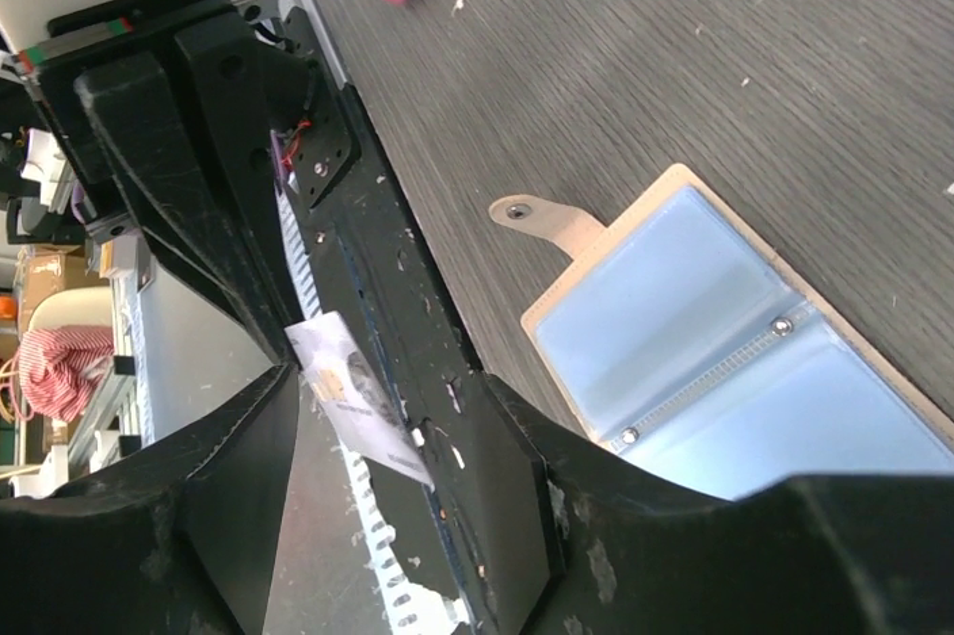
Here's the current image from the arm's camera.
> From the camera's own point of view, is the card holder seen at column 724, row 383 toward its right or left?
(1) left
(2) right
2
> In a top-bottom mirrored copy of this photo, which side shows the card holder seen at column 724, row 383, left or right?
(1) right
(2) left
1
